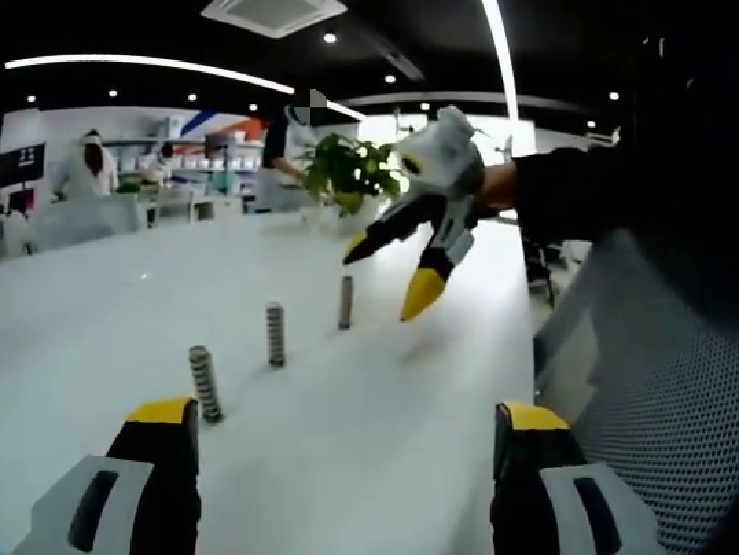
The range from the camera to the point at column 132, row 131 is 3.06 metres.
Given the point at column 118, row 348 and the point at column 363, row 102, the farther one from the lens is the point at column 363, row 102.
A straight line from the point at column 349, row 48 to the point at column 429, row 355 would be 4.19 metres long.
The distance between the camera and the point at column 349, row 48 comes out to 3.02 metres.
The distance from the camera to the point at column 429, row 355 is 0.28 metres.
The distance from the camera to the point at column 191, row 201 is 2.59 metres.
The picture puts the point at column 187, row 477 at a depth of 0.05 metres.
